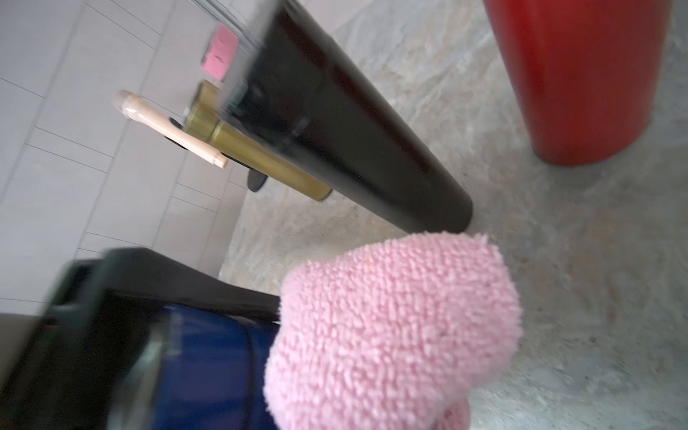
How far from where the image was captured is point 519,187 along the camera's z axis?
21.5 centimetres

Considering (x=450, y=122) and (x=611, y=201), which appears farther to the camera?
(x=450, y=122)

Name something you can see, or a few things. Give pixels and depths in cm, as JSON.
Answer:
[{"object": "black thermos", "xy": [354, 142], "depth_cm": 13.9}]

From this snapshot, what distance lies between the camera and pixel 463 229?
0.776 feet

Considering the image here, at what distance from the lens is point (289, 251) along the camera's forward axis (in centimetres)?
46.4

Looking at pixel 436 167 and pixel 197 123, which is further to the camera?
pixel 197 123

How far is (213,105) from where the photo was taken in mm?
291

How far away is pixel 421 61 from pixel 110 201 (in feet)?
2.451

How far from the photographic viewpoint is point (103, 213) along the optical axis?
0.596 m

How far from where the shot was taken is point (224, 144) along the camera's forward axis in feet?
1.049

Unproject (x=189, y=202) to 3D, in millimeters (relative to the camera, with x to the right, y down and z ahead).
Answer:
(-422, -68, 709)

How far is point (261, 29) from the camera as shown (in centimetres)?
10.5

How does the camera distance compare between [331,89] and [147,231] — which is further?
[147,231]

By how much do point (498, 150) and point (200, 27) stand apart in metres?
0.823

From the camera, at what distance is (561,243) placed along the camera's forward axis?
0.185 meters

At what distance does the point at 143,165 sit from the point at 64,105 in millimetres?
172

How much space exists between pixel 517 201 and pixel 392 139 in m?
0.143

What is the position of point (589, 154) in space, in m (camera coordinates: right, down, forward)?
(0.189, -0.051, 0.177)
